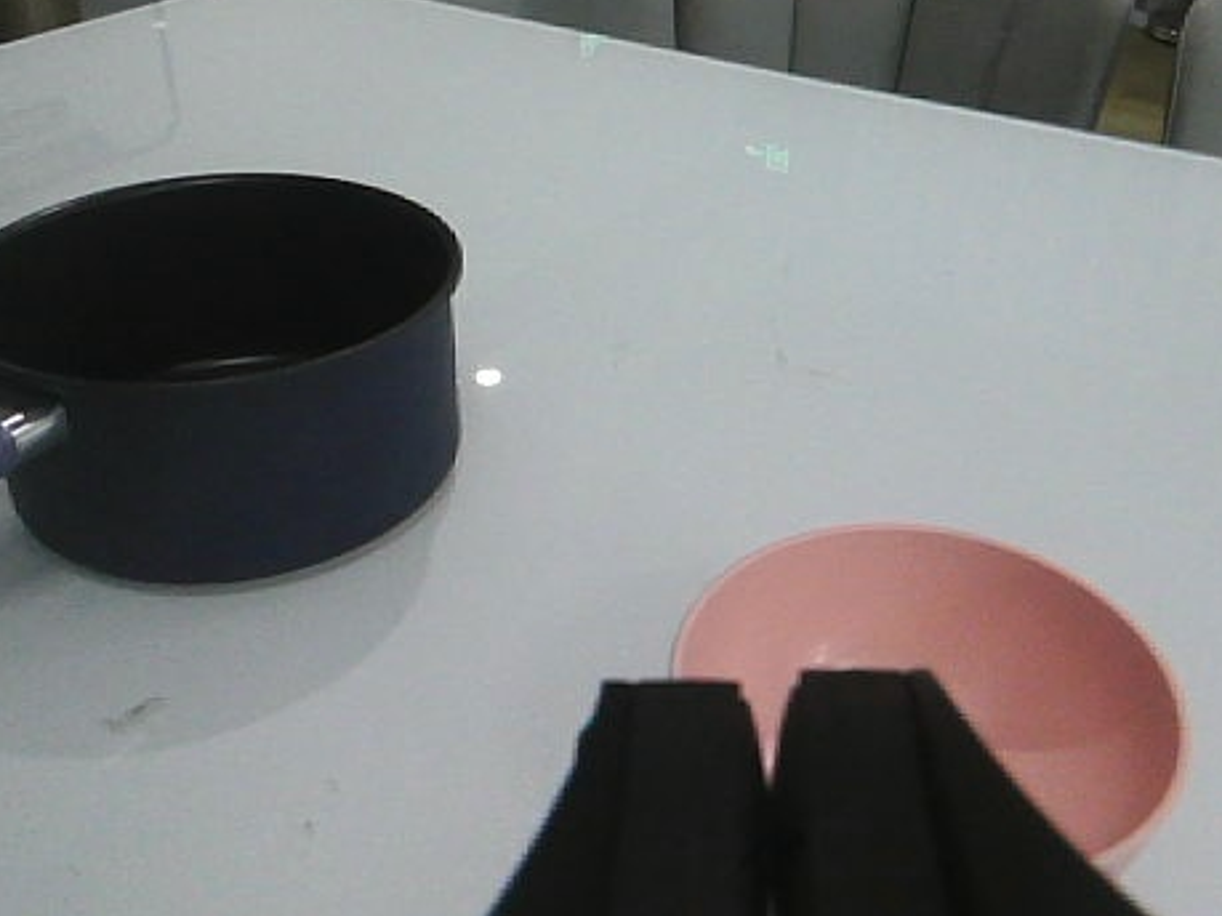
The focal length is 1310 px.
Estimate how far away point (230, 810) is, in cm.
37.3
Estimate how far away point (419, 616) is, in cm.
44.5
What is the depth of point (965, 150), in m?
0.853
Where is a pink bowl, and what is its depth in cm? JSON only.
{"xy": [1060, 688], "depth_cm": 38.9}
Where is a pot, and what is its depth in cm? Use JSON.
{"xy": [208, 398], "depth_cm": 40.4}
